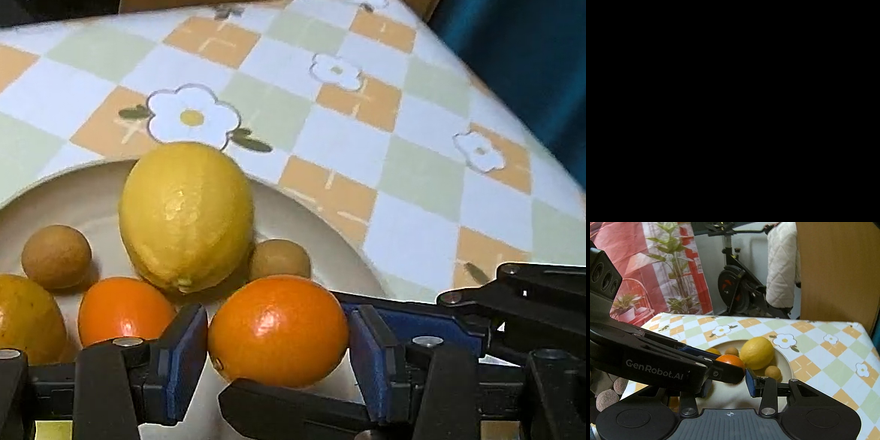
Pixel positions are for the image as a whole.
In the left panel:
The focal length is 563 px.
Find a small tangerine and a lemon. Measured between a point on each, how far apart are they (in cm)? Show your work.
Small tangerine: pixel (124, 312), depth ≈ 18.5 cm
Lemon: pixel (186, 214), depth ≈ 21.0 cm
Offset across the image ≈ 3.7 cm
Depth offset = 21.0 - 18.5 = 2.5 cm
Distance = √(offset across the image² + depth offset²) = √(3.7² + 2.5²) = 4.5 cm
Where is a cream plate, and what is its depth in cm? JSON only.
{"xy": [314, 232], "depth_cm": 26.1}
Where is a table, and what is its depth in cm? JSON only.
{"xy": [3, 143], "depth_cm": 27.0}
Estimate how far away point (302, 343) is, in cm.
14.5
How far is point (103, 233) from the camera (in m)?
0.24
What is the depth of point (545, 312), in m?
0.15
